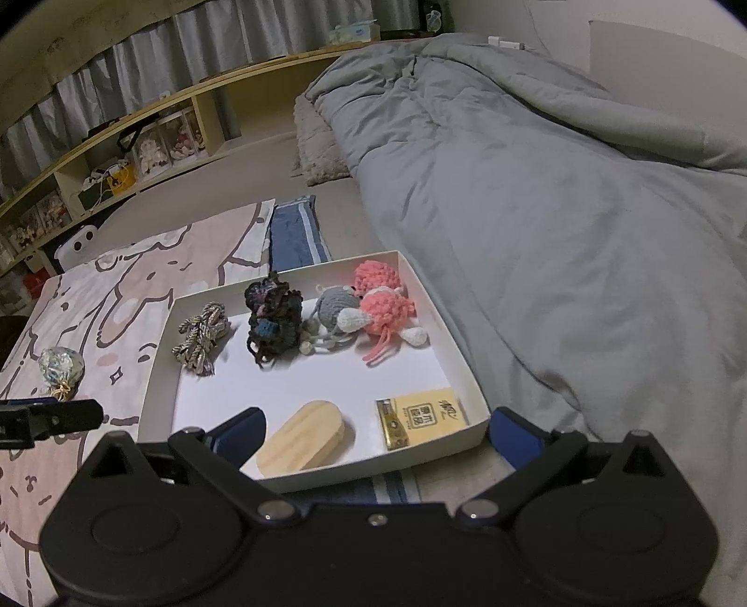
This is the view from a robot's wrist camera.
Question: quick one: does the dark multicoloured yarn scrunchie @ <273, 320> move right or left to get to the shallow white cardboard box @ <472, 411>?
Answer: right

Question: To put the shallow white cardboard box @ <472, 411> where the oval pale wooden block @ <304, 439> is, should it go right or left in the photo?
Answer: left

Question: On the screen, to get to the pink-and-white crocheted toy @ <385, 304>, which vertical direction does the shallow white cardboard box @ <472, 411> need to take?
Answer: up

